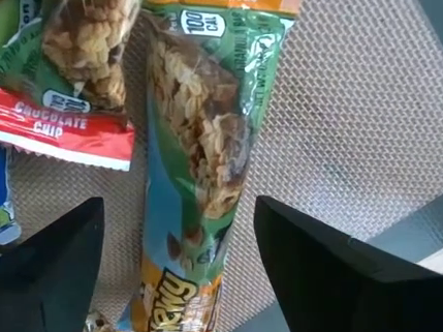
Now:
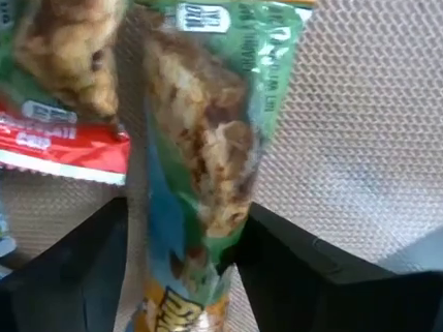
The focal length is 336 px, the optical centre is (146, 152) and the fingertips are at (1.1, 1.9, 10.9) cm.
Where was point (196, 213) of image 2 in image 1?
[193, 197]
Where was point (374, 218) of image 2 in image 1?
[347, 209]
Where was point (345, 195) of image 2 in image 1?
[322, 188]
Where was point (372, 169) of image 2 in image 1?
[345, 163]
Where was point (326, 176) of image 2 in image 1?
[306, 169]
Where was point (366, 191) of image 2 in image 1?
[340, 184]
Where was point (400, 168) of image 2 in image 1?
[369, 163]
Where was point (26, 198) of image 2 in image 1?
[31, 188]
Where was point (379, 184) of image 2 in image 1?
[351, 177]
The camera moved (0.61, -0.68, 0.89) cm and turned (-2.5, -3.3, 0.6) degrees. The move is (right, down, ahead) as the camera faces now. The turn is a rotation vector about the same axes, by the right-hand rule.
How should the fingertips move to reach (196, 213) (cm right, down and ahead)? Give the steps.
Same point in image 1: (193, 197)
Lens distortion: small
With the camera's turn undone = (193, 197) rotated by (2.5, 3.3, -0.6) degrees = (213, 182)
Parallax in y = 182 − 213 = -31 px
Pixels from centre = 182 − 152 = 30 px
Depth = (focal length × move down − pixels from centre × move ahead) ÷ parallax = (336 × (-0.68) − 30 × 0.89) ÷ (-31) = (-228.48 − 26.7) ÷ (-31) = -255.18 ÷ (-31) = 8.2 cm
Right of the camera = (x − centre x) × depth ÷ focal length = (196 − 146) × 8.2 ÷ 336 = 1.2 cm
Down from the camera = (y − centre y) × depth ÷ focal length = (213 − 152) × 8.2 ÷ 336 = 1.5 cm
Offset = (right, down, depth) − fingertips = (1.2, 1.5, 8.2) − (1.1, 1.9, 10.9) = (0.1, -0.4, -2.7) cm
Between the fingers? maybe
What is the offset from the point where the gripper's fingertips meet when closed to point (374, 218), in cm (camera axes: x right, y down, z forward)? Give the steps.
Same point in image 1: (347, 209)
Lens distortion: small
With the camera's turn undone = (347, 209) rotated by (2.5, 3.3, -0.6) degrees = (373, 194)
Parallax in y = 194 − 218 = -24 px
Pixels from centre = 194 − 152 = 42 px
Depth = (focal length × move down − pixels from centre × move ahead) ÷ parallax = (336 × (-0.68) − 42 × 0.89) ÷ (-24) = (-228.48 − 37.38) ÷ (-24) = -265.86 ÷ (-24) = 11.1 cm
Right of the camera = (x − centre x) × depth ÷ focal length = (374 − 146) × 11.1 ÷ 336 = 7.5 cm
Down from the camera = (y − centre y) × depth ÷ focal length = (218 − 152) × 11.1 ÷ 336 = 2.2 cm
Offset = (right, down, depth) − fingertips = (7.5, 2.2, 11.1) − (1.1, 1.9, 10.9) = (6.4, 0.3, 0.2) cm
Between the fingers? no
